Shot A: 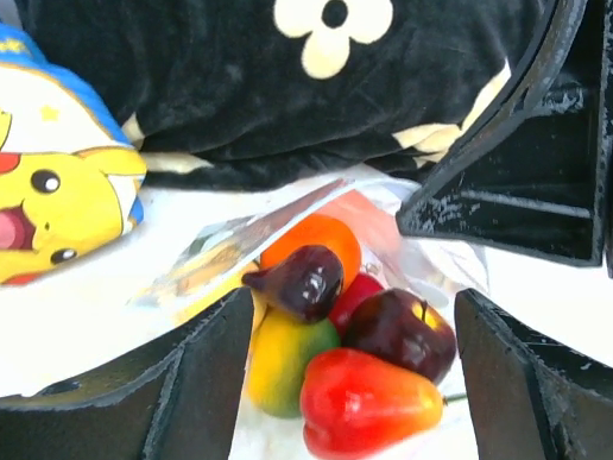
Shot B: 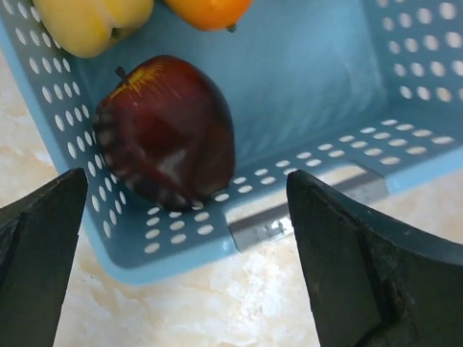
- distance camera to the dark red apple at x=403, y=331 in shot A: 30 centimeters
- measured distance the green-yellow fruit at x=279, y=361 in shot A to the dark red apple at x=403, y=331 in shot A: 8 centimeters
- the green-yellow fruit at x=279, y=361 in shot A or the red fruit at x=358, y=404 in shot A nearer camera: the red fruit
